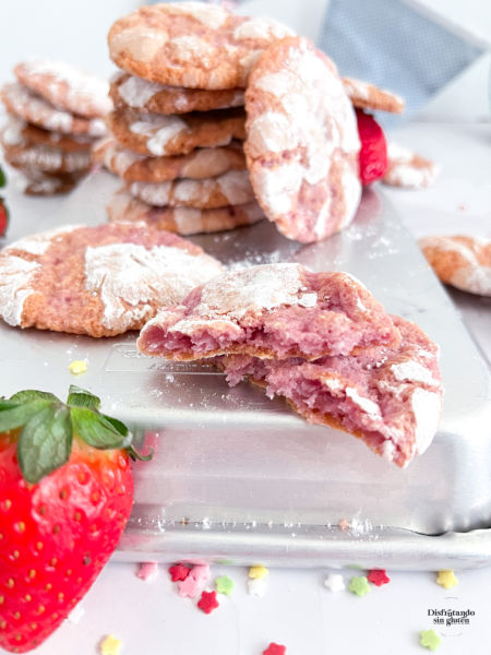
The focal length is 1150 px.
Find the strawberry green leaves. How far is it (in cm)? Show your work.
Location: (45, 442)
Edge pixels: (28, 481), (60, 404)
Apparent size = sqrt((60 - 28)^2 + (481 - 404)^2) = 83 px
Real size ≈ 1.7 cm
Depth = focal length * real size / apparent size = 1150 * 1.7 / 83 = 23.6 cm
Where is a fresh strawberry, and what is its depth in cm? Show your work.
Location: (371, 149)
Edge pixels: (368, 114), (374, 180)
Apparent size = sqrt((374 - 368)^2 + (180 - 114)^2) = 66 px
Real size ≈ 2.3 cm
Depth = focal length * real size / apparent size = 1150 * 2.3 / 66 = 40.1 cm
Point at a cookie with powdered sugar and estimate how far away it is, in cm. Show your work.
Location: (272, 317)
Edge pixels: (145, 325), (383, 310)
Apparent size = sqrt((383 - 145)^2 + (325 - 310)^2) = 238 px
Real size ≈ 5.5 cm
Depth = focal length * real size / apparent size = 1150 * 5.5 / 238 = 26.6 cm
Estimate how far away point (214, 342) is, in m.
0.265
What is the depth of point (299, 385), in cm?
26.5
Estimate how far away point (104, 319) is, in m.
0.297
